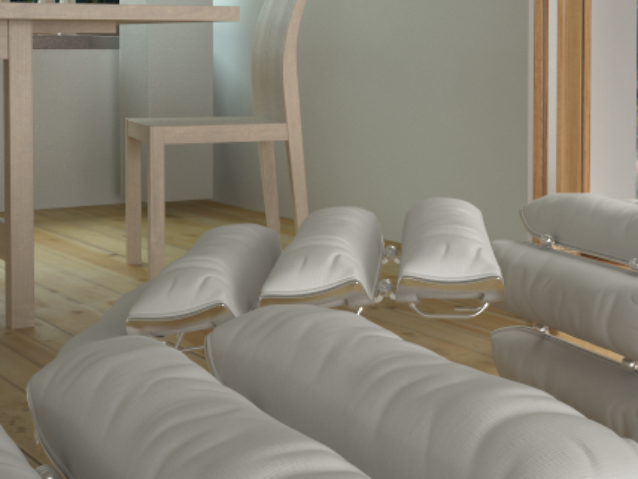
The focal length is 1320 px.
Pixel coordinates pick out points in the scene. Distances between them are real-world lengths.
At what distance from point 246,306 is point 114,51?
3914 millimetres

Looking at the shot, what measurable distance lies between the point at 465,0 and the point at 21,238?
1.61 meters

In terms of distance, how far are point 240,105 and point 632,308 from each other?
3504mm

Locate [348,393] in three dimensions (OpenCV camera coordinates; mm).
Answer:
(22, 113, 1000)

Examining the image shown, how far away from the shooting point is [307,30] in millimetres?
4849

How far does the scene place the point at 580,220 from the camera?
230 centimetres

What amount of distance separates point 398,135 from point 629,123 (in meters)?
0.79

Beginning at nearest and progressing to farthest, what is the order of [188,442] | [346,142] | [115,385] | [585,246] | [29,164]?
[188,442]
[115,385]
[585,246]
[29,164]
[346,142]

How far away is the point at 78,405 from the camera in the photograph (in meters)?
1.05

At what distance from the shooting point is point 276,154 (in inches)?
202

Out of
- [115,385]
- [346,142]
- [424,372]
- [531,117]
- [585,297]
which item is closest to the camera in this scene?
[424,372]

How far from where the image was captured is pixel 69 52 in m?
5.35

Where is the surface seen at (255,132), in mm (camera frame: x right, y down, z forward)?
(-179, -304, 3745)

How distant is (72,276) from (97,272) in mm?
93

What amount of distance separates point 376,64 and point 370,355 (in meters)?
3.51

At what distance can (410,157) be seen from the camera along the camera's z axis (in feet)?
14.2

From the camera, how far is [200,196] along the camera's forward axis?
5.26m

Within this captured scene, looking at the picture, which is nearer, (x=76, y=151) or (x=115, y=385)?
(x=115, y=385)

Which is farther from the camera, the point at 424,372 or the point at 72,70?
the point at 72,70

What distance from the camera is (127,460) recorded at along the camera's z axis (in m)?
0.93

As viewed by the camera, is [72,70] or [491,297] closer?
[491,297]

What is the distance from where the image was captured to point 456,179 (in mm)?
4133

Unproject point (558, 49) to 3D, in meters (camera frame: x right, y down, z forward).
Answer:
(0.54, -0.43, 2.94)
